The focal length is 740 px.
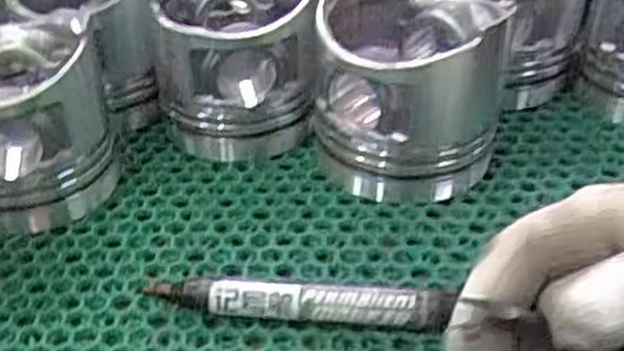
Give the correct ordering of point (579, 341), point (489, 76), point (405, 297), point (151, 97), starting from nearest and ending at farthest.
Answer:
point (579, 341) → point (405, 297) → point (489, 76) → point (151, 97)

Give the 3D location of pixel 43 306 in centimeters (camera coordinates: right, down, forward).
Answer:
(-11.9, 5.8, 31.5)

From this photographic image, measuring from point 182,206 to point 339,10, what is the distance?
0.127 metres

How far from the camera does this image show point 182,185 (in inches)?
15.21

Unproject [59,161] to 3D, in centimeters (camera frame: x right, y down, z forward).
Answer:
(-11.9, -0.7, 34.2)

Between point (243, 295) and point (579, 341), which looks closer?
point (579, 341)

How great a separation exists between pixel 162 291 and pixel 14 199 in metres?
0.094

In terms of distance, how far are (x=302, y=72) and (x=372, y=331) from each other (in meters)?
0.145

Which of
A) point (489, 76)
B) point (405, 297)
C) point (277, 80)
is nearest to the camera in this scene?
point (405, 297)

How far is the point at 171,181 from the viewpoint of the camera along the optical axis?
15.28 inches

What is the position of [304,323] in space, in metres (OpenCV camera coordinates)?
(-0.003, 0.061, 0.306)

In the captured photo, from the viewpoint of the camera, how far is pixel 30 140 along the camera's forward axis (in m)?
0.332

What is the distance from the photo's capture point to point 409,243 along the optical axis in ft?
1.158

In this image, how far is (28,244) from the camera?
1.148ft

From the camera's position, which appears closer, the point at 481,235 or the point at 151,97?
the point at 481,235

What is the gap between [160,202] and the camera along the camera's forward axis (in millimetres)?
376

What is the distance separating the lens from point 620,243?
0.246 metres

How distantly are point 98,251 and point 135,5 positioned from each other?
0.444 feet

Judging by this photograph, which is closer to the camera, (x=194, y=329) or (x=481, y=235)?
(x=194, y=329)

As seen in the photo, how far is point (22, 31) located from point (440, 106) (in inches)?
8.41

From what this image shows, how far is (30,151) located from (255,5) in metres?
0.157

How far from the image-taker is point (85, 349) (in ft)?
0.971

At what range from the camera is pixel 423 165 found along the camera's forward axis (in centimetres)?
36.2
